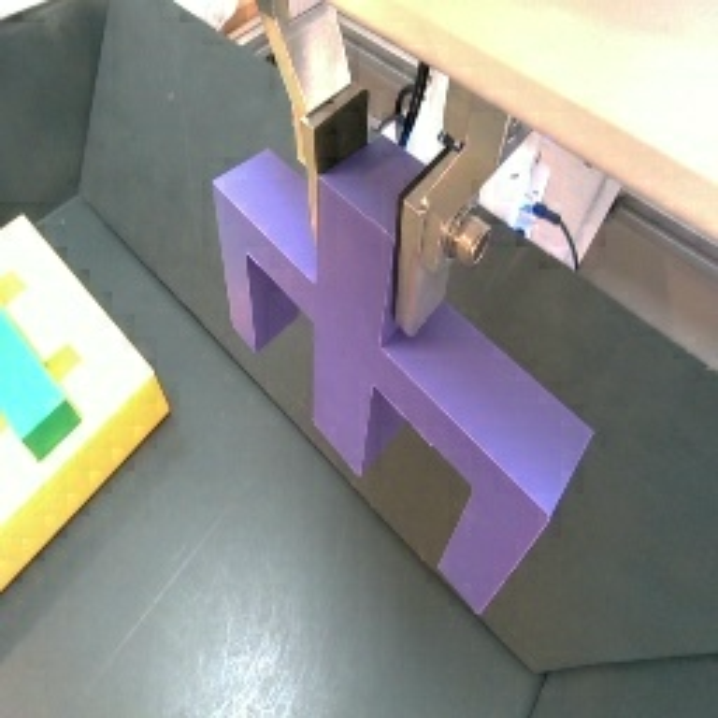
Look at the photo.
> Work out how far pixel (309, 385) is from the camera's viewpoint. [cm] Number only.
40.5
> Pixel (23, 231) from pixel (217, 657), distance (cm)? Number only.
37.8
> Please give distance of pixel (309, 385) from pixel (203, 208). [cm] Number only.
18.4
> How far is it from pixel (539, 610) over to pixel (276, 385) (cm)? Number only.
26.5
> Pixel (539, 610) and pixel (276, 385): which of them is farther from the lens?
pixel (276, 385)
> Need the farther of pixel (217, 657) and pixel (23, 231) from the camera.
pixel (23, 231)
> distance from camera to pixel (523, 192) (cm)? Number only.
52.8
